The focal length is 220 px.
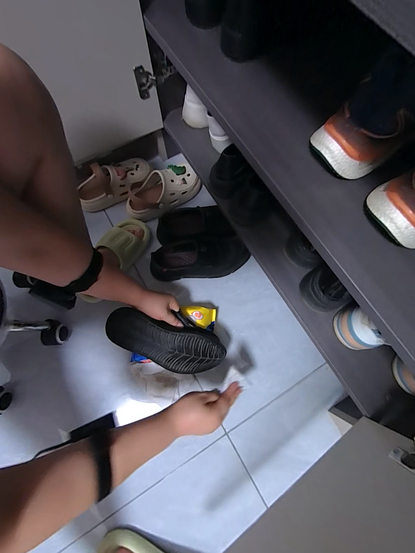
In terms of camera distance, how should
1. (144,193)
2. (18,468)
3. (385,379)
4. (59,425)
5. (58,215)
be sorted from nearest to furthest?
(18,468)
(58,215)
(385,379)
(59,425)
(144,193)

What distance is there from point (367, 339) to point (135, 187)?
0.66 m

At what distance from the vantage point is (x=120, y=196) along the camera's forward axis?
65.8 cm

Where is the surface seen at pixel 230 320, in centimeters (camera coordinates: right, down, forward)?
(6.2, 11.6, 59.3)

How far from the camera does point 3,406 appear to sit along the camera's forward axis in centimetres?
51.9

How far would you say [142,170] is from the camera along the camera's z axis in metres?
0.64

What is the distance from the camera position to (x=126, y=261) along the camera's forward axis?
599 millimetres

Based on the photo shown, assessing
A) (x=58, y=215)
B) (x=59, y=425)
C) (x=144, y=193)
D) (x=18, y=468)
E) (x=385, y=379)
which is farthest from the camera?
(x=144, y=193)

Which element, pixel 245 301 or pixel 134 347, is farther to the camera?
pixel 245 301

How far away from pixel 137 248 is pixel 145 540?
0.65 metres

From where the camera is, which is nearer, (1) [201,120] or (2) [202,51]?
(2) [202,51]

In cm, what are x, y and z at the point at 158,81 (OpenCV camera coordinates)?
(-10.7, -42.0, 48.2)

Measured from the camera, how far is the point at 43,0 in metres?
0.39

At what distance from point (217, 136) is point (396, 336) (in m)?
0.50

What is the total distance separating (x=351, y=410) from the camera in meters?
0.51

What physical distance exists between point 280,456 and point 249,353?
23.2 centimetres

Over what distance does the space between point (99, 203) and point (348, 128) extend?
24.65 inches

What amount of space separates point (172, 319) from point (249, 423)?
31.5 centimetres

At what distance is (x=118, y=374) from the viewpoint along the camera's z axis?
0.57 meters

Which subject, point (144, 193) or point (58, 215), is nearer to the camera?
point (58, 215)

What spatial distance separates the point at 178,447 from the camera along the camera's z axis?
52.5 cm

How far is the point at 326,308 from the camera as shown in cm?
44.3

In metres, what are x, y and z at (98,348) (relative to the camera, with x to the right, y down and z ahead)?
(-0.284, 0.188, 0.583)
